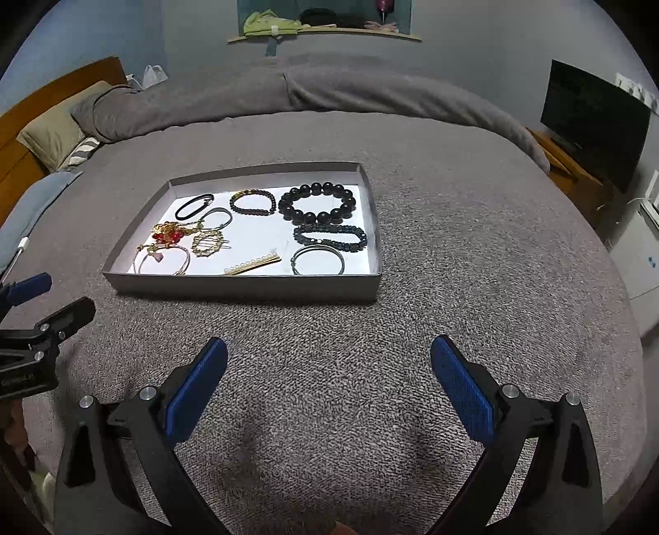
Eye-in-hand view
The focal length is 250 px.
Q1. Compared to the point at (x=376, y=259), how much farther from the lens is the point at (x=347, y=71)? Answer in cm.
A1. about 35.9cm

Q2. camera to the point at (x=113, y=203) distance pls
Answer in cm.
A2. about 37.1cm

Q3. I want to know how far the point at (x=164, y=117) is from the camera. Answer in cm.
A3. about 63.7cm

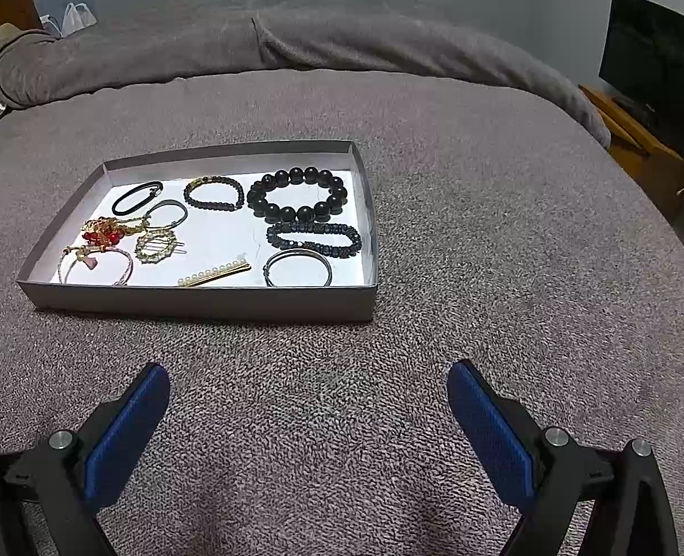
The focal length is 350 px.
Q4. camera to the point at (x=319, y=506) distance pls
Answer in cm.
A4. about 15.5cm

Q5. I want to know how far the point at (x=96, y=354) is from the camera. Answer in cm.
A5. about 19.6cm

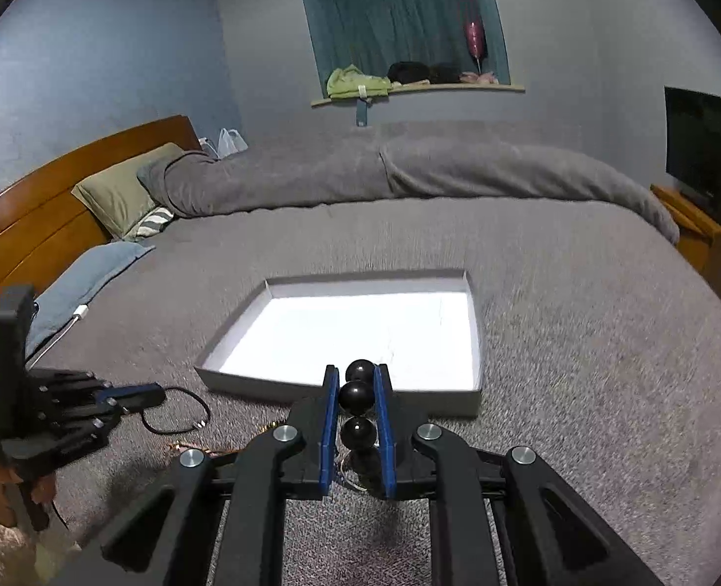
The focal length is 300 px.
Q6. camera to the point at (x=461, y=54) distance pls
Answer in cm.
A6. about 198.6cm

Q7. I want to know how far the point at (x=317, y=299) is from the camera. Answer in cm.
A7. about 43.0cm

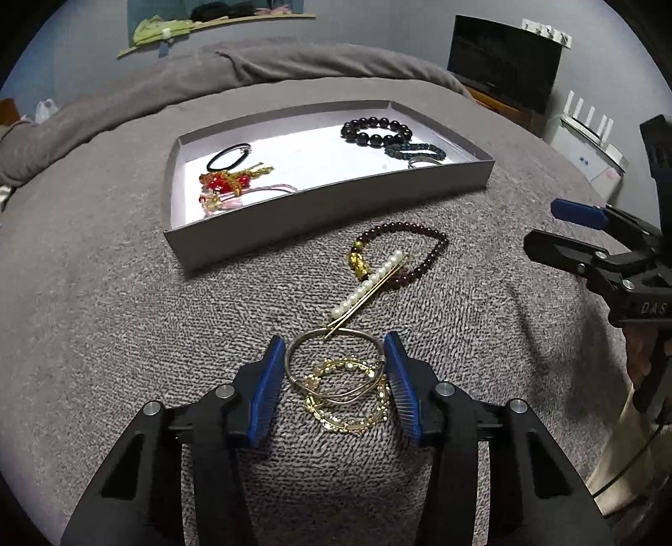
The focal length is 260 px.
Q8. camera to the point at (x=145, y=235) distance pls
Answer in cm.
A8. about 17.5cm

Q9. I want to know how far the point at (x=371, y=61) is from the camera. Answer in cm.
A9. about 56.4cm

